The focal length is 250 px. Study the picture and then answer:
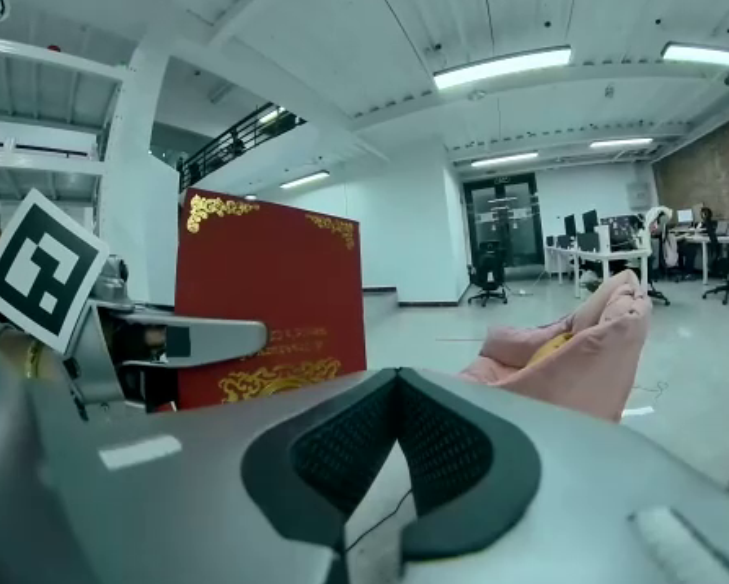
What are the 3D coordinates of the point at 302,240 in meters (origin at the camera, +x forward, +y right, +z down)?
(0.224, -0.058, -0.046)

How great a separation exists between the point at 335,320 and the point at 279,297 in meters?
0.059

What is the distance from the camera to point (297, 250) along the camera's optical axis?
0.221 m

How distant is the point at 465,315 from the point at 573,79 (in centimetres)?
322.2

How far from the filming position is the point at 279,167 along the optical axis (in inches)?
165.48

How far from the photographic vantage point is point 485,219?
524.4 centimetres

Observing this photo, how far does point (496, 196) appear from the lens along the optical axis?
16.394ft

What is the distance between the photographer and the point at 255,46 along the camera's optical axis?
4.864 ft

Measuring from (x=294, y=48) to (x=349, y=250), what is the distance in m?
2.562

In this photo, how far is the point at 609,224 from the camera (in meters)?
1.854

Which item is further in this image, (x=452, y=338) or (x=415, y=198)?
(x=415, y=198)

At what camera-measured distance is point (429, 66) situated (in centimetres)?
174.7

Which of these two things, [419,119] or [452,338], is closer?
[452,338]

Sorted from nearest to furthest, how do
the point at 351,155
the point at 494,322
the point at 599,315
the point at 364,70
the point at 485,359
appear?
the point at 599,315 < the point at 485,359 < the point at 364,70 < the point at 494,322 < the point at 351,155

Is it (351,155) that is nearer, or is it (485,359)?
(485,359)

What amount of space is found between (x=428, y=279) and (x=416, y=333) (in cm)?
133.5

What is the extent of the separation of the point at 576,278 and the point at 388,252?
10.295 ft

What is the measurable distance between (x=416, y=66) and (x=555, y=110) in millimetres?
2344

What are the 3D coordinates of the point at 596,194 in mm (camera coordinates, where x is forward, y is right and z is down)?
(3811, 5284, -2055)

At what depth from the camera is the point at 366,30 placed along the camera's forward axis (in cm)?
136.3

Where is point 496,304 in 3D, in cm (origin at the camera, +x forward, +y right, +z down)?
(351.5, 205.0, 24.5)

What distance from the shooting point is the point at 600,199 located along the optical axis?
377.5cm

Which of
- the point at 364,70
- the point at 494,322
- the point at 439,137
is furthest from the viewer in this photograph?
the point at 439,137
